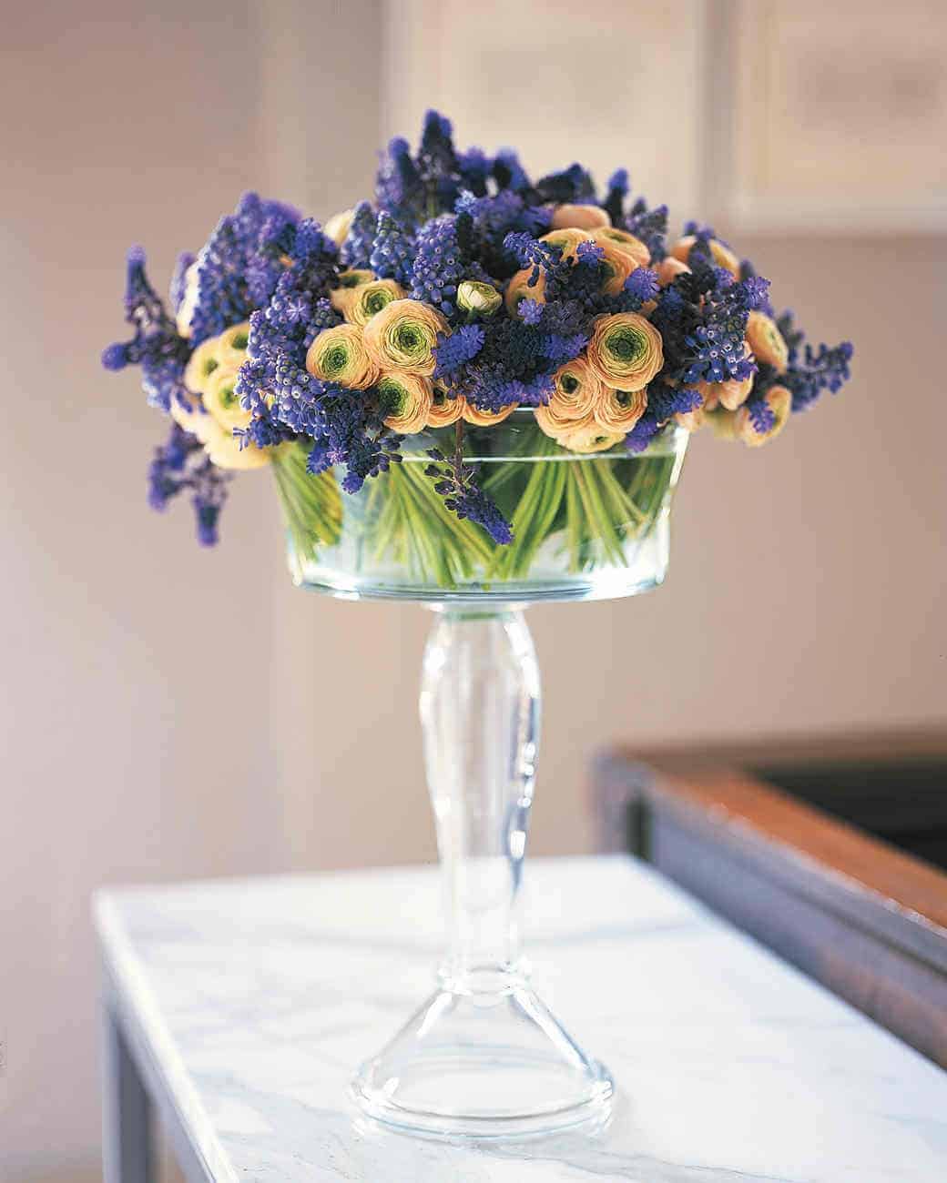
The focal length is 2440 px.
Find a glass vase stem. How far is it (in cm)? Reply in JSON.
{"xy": [481, 784], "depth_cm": 112.4}
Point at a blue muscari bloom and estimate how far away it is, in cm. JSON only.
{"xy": [149, 338], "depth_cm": 113.5}
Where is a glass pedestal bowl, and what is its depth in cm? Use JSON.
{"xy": [486, 738], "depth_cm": 112.2}
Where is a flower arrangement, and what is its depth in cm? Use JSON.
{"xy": [458, 354], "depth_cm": 100.3}
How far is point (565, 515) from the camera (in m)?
1.065
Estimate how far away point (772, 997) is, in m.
1.234
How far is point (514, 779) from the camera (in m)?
1.127
